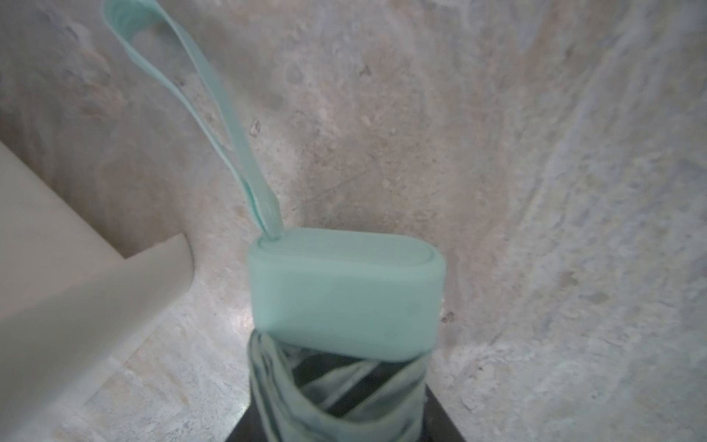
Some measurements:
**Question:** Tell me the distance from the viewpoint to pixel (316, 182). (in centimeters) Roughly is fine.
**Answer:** 9 centimeters

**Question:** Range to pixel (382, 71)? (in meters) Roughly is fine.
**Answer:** 0.08 meters

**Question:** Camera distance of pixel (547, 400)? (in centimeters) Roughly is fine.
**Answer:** 11 centimeters

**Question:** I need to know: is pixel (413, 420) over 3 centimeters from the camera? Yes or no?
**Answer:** Yes

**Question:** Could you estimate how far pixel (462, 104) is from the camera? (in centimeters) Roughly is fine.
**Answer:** 8 centimeters

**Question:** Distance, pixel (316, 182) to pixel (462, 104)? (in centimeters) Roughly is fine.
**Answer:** 5 centimeters

